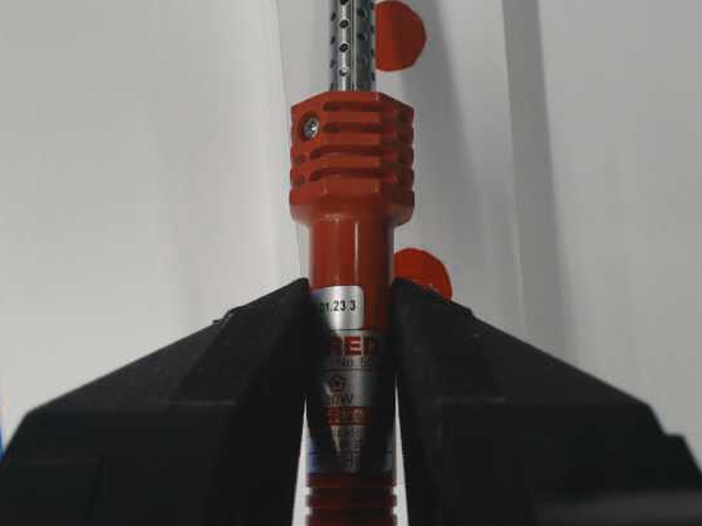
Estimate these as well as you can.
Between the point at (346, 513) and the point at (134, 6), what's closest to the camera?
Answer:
The point at (346, 513)
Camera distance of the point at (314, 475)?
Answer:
Approx. 14.7 centimeters
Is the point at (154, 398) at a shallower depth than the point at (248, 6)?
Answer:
Yes
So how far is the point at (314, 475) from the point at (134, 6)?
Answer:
Approx. 13.5 centimeters
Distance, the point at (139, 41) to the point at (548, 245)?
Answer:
Approx. 12.0 centimeters
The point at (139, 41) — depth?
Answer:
Approx. 21.7 centimeters
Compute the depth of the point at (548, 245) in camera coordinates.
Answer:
Approx. 22.0 centimeters
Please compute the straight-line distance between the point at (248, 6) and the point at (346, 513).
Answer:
Approx. 13.5 centimeters
